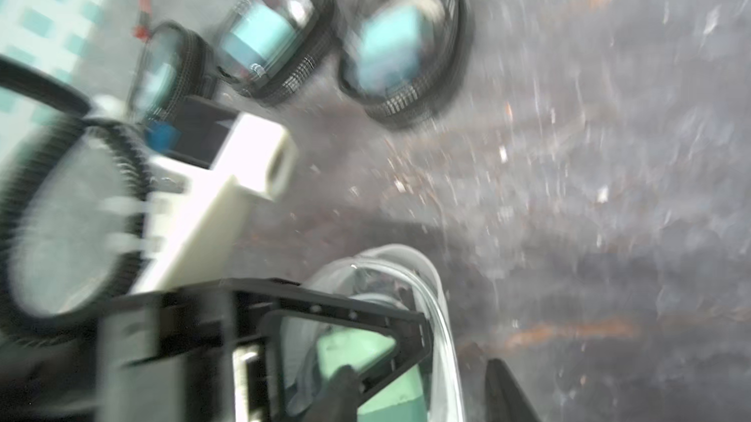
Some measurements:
- the teal adapter at x=391, y=403 offset from gripper (L/R): 1.1 centimeters to the left
- fingertip plane to the teal adapter at x=391, y=403: 2.6 centimeters
